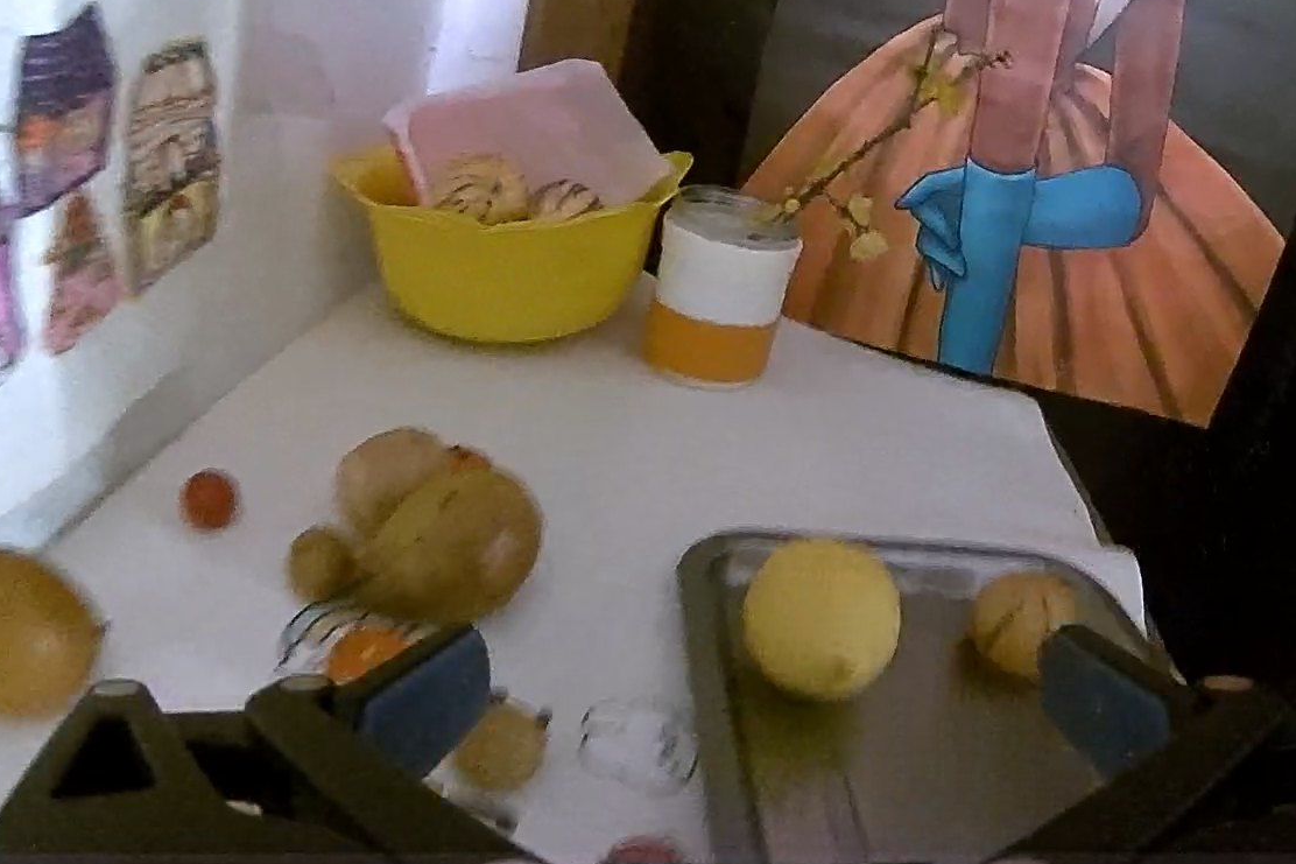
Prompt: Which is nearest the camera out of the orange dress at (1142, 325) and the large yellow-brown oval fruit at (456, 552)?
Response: The large yellow-brown oval fruit, it seems.

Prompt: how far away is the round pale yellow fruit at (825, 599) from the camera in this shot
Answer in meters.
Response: Maybe 0.290 meters.

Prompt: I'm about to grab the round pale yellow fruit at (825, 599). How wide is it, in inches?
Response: Somewhere near 2.2 inches.

